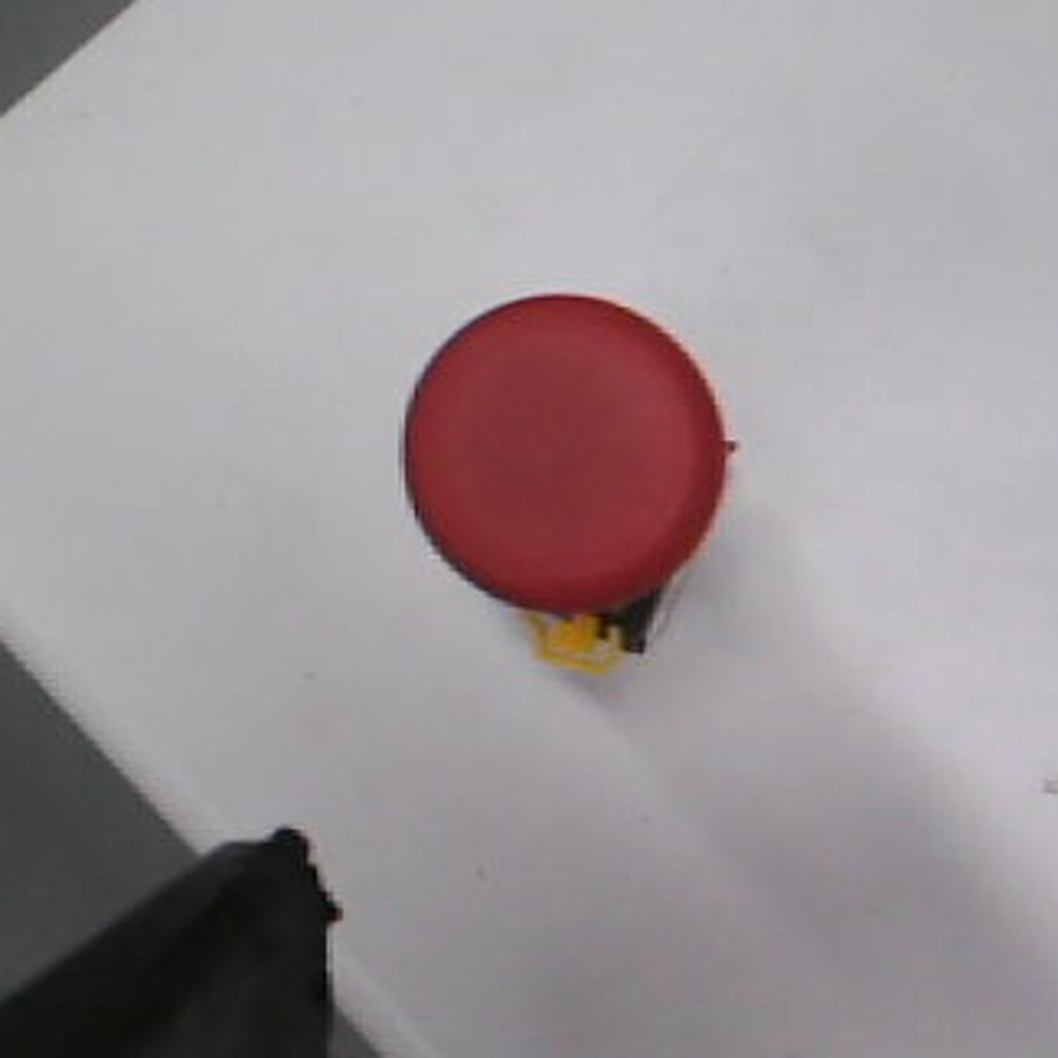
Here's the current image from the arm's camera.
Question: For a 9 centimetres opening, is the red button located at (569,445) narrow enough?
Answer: Yes

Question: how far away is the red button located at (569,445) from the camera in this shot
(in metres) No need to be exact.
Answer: 0.19

